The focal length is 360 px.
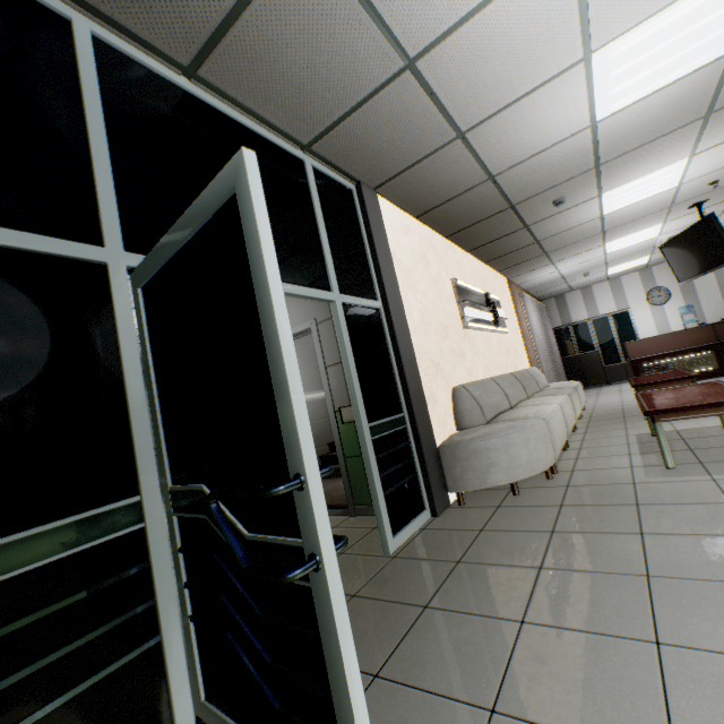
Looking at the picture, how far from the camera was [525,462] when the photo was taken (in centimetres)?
334

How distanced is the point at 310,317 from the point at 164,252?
2628 millimetres

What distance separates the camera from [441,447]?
3463mm

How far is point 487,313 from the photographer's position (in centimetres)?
601

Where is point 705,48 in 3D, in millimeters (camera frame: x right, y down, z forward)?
(2725, -2491, 2873)

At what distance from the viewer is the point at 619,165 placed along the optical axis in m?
4.45

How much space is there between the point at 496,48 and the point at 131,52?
226 centimetres

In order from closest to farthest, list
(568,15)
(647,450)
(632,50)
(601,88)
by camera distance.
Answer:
(568,15) < (632,50) < (601,88) < (647,450)

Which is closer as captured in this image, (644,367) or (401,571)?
(401,571)

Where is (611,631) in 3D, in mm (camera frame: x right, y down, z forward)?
(1034, 1118, 1500)

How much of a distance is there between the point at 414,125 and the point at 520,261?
17.7 feet

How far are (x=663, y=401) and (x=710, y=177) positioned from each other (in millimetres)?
4280

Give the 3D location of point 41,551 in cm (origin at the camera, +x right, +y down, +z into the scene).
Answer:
(-109, 64, 123)

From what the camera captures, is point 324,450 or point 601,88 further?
point 324,450

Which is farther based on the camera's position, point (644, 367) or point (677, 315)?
point (677, 315)

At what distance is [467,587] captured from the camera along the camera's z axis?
205 cm

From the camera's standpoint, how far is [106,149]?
67.7 inches

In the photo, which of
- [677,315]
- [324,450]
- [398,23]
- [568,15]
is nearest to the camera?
[398,23]

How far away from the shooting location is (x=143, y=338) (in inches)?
66.2

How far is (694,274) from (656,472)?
5.53m

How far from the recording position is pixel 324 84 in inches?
96.5

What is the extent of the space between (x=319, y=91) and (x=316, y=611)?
2968 millimetres

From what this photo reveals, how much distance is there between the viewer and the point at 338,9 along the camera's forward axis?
2012mm
